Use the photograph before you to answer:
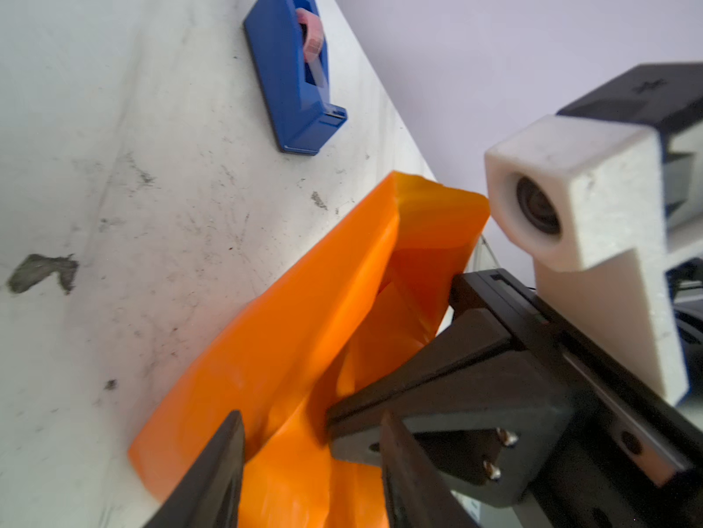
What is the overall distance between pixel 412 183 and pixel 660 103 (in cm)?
5.6

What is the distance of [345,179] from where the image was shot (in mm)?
406

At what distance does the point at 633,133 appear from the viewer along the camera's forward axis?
6.9 centimetres

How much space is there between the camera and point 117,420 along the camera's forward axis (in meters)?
0.165

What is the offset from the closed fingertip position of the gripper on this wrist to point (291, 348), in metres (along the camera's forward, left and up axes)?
(0.004, 0.008, 0.024)

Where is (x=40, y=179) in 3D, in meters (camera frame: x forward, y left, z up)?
(0.160, 0.192, 0.049)

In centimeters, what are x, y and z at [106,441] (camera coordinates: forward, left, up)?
(15.9, 14.4, -9.8)

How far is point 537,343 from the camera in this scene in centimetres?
12.1

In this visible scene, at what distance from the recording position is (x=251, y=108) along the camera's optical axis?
1.007ft

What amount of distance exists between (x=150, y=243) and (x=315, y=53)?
0.243m

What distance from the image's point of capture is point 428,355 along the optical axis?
126 millimetres

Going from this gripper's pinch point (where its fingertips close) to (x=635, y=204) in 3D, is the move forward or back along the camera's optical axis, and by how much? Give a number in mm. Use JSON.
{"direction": "back", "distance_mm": 20}

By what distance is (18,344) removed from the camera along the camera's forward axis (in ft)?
0.457

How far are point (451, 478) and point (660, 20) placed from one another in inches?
26.84

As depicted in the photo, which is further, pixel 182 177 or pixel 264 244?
pixel 264 244

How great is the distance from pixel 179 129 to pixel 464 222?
0.785 feet

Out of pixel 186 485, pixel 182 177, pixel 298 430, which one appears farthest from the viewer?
pixel 182 177

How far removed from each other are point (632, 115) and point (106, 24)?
1.065 ft

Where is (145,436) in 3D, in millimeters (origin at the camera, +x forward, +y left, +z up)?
(156, 117, -91)

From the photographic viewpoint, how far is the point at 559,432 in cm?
10.8

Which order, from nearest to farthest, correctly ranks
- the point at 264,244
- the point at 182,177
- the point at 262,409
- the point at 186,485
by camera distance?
the point at 186,485, the point at 262,409, the point at 182,177, the point at 264,244

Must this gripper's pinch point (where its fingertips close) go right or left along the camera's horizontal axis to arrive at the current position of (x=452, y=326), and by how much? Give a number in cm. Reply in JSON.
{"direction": "right", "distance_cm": 5.5}

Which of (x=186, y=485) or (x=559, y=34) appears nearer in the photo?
(x=186, y=485)

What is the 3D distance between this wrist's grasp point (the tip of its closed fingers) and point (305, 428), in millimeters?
27

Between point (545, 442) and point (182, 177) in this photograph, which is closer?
point (545, 442)

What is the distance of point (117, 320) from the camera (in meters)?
0.175
